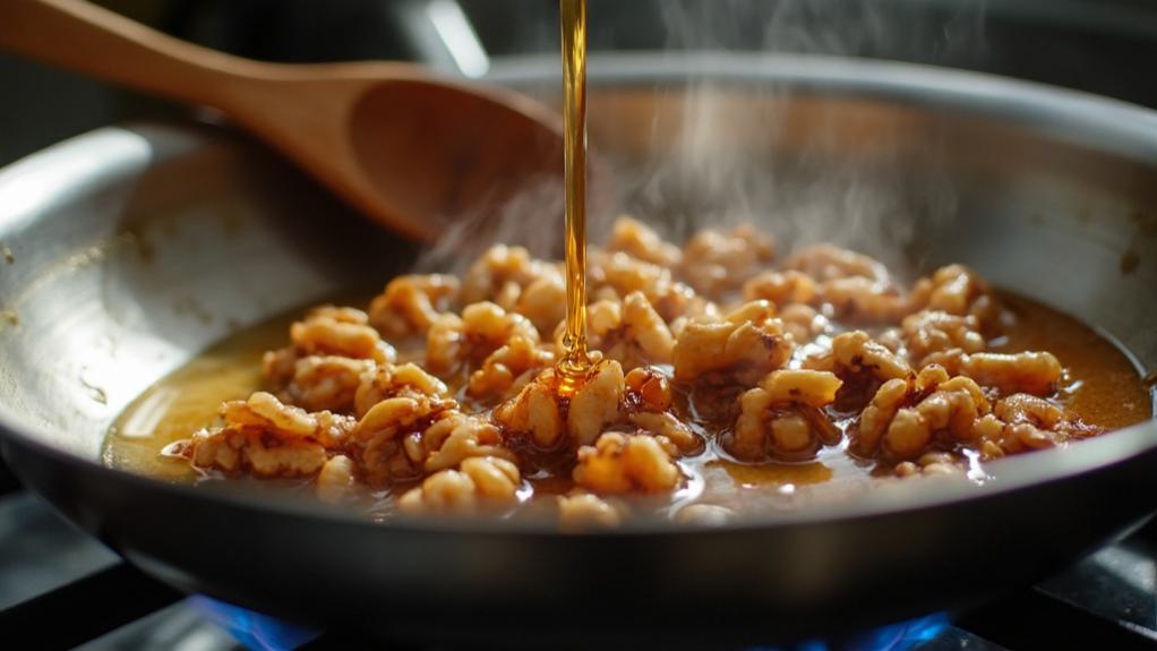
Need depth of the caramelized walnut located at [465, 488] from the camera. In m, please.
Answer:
0.314 meters.
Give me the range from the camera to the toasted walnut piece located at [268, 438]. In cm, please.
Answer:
Roughly 35.0 centimeters.
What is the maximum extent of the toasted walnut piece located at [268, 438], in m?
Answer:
Approximately 0.032 meters.
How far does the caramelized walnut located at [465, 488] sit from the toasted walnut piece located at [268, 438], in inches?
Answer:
Roughly 2.1 inches in a straight line.
